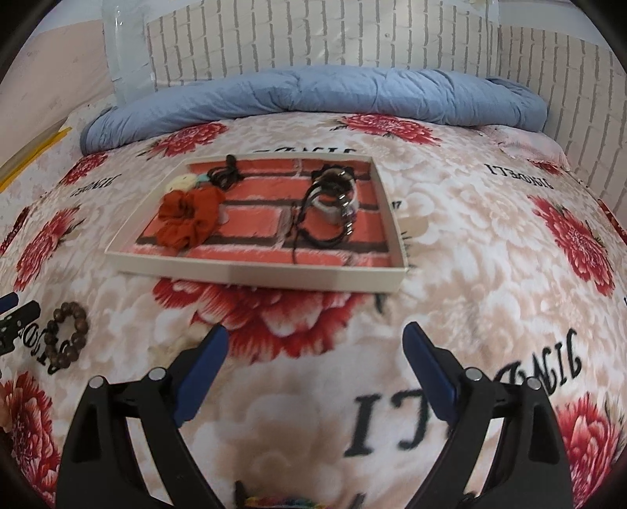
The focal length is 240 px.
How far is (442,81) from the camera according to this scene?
1.936 feet

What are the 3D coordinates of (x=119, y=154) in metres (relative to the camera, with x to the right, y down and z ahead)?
(-0.710, -0.372, 0.603)

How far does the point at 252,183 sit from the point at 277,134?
24.2 centimetres

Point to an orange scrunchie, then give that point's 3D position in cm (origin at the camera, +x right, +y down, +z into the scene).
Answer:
(189, 219), at (-14.2, -4.3, 24.8)

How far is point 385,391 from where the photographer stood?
155mm

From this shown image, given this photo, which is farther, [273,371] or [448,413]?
[273,371]

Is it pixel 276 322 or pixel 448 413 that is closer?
pixel 448 413

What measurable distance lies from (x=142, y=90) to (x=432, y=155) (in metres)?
1.417

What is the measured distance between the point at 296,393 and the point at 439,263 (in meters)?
0.195

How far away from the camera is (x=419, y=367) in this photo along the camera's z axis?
0.298ft

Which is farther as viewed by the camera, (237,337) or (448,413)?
(237,337)

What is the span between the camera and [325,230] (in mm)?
276

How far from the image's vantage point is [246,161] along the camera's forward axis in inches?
14.58

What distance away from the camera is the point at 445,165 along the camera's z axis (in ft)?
1.308

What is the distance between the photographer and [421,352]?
0.091 m

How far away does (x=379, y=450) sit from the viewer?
4.80 inches

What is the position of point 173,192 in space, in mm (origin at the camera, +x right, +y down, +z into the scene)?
(-176, -81, 256)

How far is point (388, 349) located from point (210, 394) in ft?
0.480
